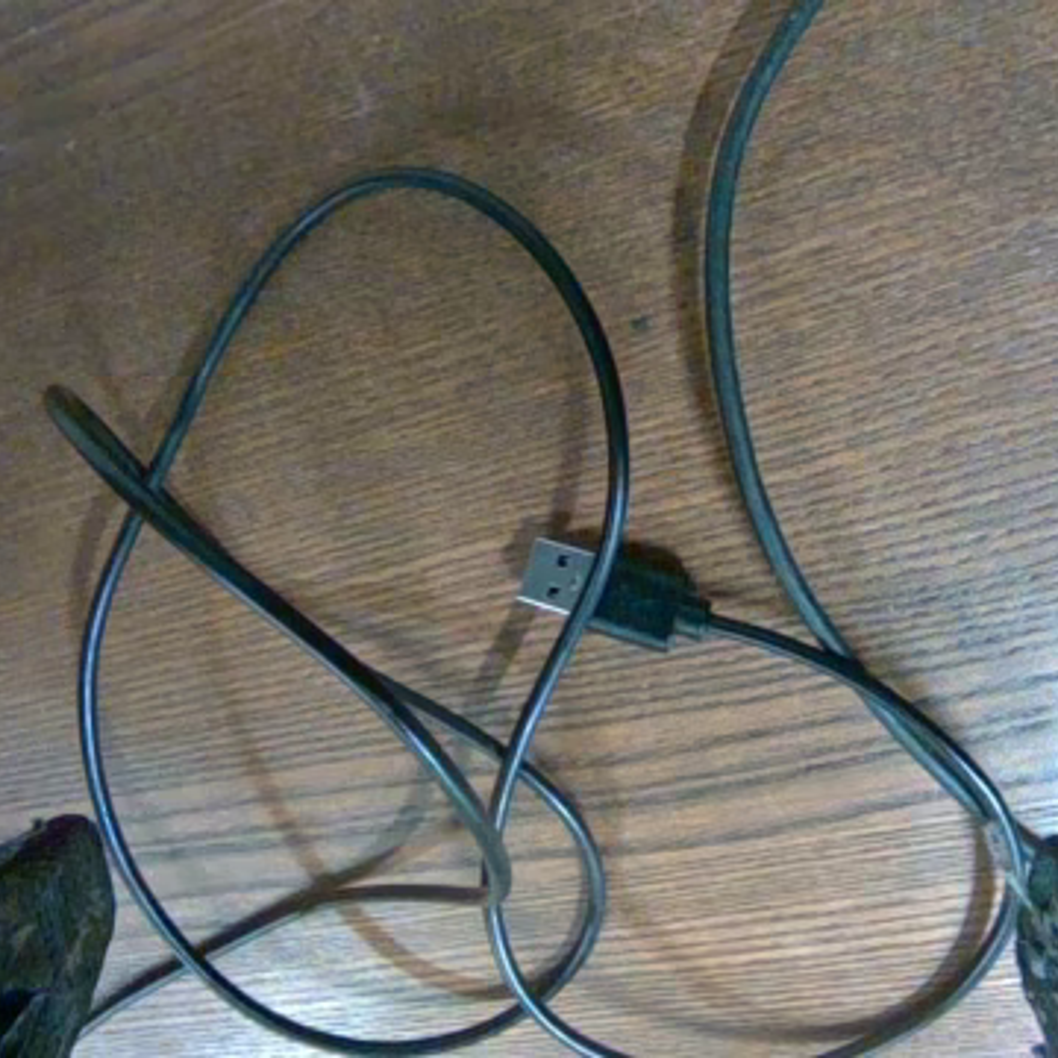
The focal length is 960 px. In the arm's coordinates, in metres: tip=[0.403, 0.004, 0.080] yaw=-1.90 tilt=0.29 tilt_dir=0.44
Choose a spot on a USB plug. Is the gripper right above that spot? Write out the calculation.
USB plug: at (577, 571)
Going straight down, the gripper lands at: (666, 624)
Error right in the image: about -0.017 m
Error up in the image: about 0.008 m
Image right, in the arm's axes = (cos(yaw), sin(yaw)) = (cos(-1.90), sin(-1.90)) = (-0.323, -0.946)
Image up, in the arm's axes = (-sin(yaw), cos(yaw)) = (0.946, -0.323)
Move = error right * image right + error up * image up = -0.017 * (-0.323, -0.946) + 0.008 * (0.946, -0.323) = (0.013, 0.013) m
Goal = tip + move = (0.403, 0.004) + (0.013, 0.013) = (0.416, 0.017) m
Distance to move = sqrt(0.013^2 + 0.013^2) = 0.018 m
Lined up (within 0.02 m)? 0.018 < 0.02, so yes
